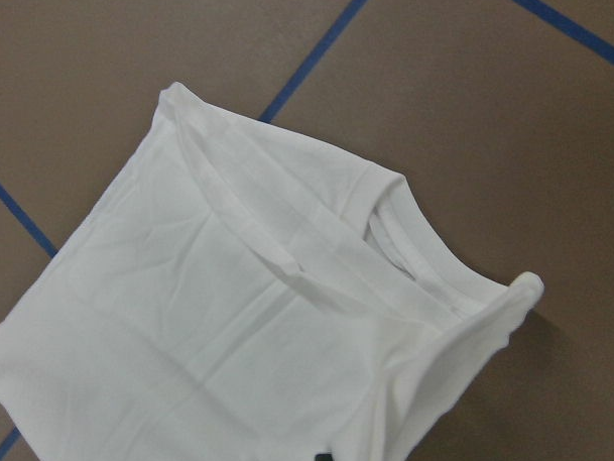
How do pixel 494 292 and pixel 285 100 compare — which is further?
pixel 285 100

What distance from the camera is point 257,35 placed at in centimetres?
37.9

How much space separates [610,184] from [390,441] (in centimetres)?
21.5

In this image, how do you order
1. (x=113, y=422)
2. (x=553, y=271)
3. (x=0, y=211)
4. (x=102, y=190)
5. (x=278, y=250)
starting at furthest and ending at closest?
(x=0, y=211) > (x=102, y=190) > (x=113, y=422) > (x=278, y=250) > (x=553, y=271)

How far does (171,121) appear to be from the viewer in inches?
15.51

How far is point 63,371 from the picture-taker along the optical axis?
1.312 ft

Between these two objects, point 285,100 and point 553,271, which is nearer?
point 553,271

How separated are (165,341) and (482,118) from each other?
0.961ft

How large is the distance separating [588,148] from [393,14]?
16.8 cm

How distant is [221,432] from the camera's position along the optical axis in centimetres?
35.4

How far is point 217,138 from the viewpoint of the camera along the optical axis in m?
0.379

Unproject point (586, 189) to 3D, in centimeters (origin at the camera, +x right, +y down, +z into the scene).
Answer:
(18.2, -2.7, 30.4)

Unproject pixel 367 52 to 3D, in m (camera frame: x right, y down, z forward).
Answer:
(0.046, -0.135, 0.355)

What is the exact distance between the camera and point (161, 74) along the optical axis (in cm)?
40.4

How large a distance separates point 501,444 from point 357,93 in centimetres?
26.3

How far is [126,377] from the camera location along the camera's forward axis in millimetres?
380

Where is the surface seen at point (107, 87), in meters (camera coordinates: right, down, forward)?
(-0.180, -0.129, 0.420)

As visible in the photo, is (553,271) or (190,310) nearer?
(553,271)

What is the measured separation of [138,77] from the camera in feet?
1.348

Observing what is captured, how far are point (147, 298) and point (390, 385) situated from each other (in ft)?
0.733

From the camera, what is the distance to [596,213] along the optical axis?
301mm

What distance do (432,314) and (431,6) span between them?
22.5 cm

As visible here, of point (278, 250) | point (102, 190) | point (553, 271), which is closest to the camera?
point (553, 271)
